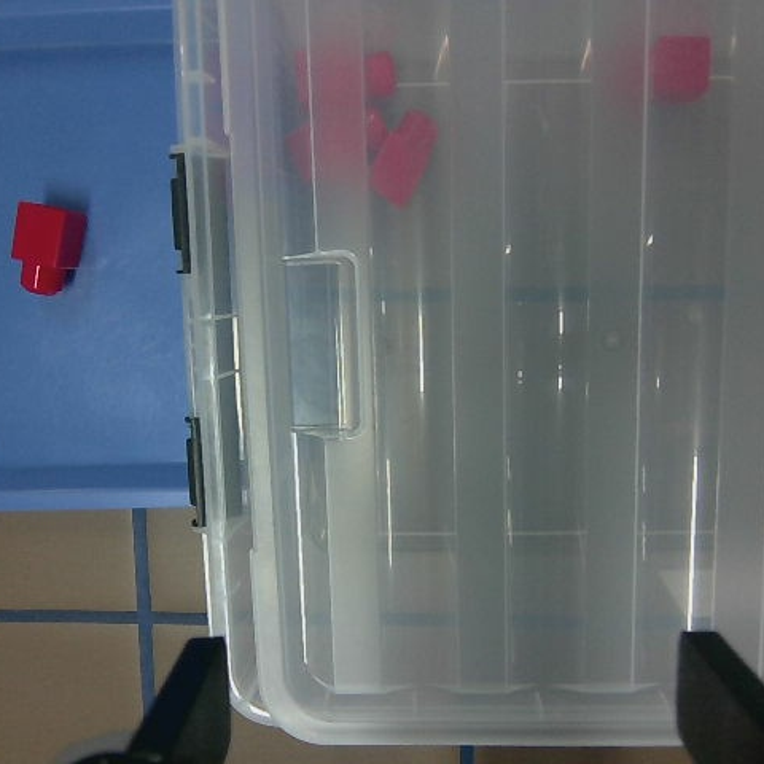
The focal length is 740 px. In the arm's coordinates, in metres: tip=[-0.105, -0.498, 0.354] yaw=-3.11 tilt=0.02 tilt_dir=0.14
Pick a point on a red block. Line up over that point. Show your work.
Red block: at (48, 231)
Where the gripper would land: (424, 409)
Error right in the picture ≈ -0.238 m
Error up in the picture ≈ 0.125 m
Picture right, in the arm's axes = (cos(yaw), sin(yaw)) = (cos(-3.11), sin(-3.11)) = (-1.000, -0.032)
Picture up, in the arm's axes = (-sin(yaw), cos(yaw)) = (0.032, -1.000)
Move = error right * picture right + error up * picture up = -0.238 * (-1.000, -0.032) + 0.125 * (0.032, -1.000) = (0.242, -0.117) m
Target = tip + move = (-0.105, -0.498) + (0.242, -0.117) = (0.137, -0.615) m
Distance to move = sqrt(0.242^2 + (-0.117)^2) = 0.269 m
Lined up to begin with (within 0.02 m)? 0.269 >= 0.02, so no
